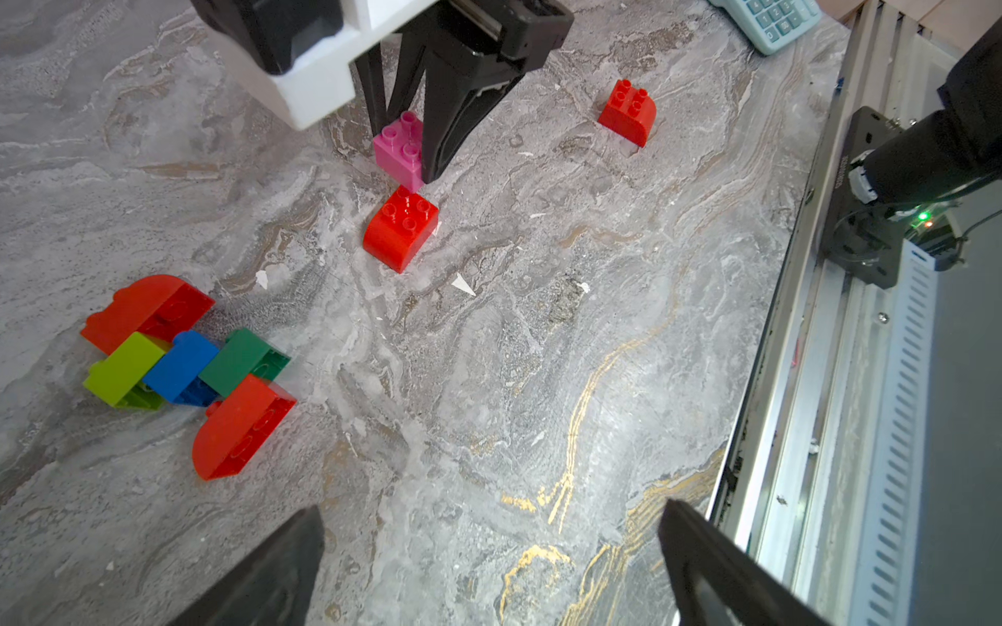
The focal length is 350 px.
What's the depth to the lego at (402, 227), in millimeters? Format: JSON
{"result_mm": 232}
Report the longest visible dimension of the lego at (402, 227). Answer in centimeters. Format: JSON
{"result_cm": 4.9}
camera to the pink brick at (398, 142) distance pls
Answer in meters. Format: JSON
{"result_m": 0.204}
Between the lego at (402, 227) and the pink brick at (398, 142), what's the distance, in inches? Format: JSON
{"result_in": 1.9}
